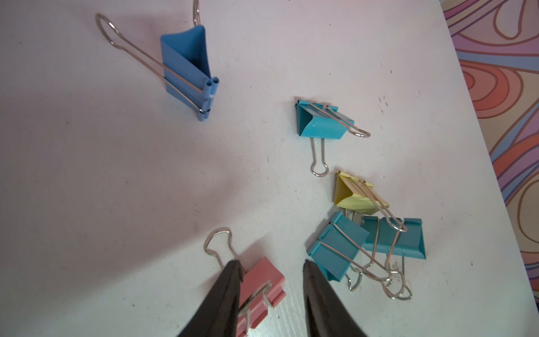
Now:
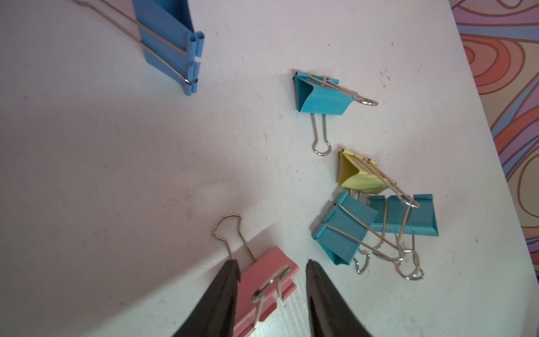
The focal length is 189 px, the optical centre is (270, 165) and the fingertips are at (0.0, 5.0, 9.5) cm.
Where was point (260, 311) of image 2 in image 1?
[251, 318]
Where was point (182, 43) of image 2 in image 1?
[200, 84]
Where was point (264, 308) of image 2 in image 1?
[255, 315]
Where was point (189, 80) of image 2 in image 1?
[203, 110]
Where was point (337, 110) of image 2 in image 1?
[334, 136]
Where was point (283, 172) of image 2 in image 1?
[282, 191]
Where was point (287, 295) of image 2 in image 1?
[277, 302]
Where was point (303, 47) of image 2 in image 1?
[306, 76]
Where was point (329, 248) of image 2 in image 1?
[322, 264]
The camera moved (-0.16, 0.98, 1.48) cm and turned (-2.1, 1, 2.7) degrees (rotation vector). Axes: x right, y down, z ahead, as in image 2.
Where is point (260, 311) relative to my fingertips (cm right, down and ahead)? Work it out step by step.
Match in image 1: (251, 318)
Lens distortion: small
With the camera's turn undone = (251, 318) rotated by (2.1, -1, -2.7) degrees = (255, 308)
Shift in x = 255 - 260 = -5 px, too small to triangulate
Depth by eye ≈ 10.6 cm
Right of the camera ≈ -0.6 cm
Down from the camera ≈ 7.7 cm
Offset = (right, down, depth) - fingertips = (-0.6, 7.7, 10.6) - (0.0, 5.0, 9.5) = (-0.6, 2.7, 1.1) cm
Between the fingers? no
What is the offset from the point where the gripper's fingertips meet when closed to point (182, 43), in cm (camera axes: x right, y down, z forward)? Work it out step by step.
Match in image 1: (200, 84)
Lens distortion: small
With the camera's turn undone = (200, 84) rotated by (2.1, -1, -2.7) degrees = (191, 79)
Shift in y = 79 - 43 = 36 px
Pixels from centre = 79 - 165 = -86 px
Depth = (focal length * move down - pixels from centre * move ahead) / shift = (189 * 0.98 - (-86) * 1.48) / 36 = (185.22 - (-127.28)) / 36 = 312.5 / 36 = 8.7 cm
Right of the camera ≈ -4.0 cm
Down from the camera ≈ -5.3 cm
Offset = (right, down, depth) - fingertips = (-4.0, -5.3, 8.7) - (0.0, 5.0, 9.5) = (-4.0, -10.3, -0.8) cm
Between the fingers? no
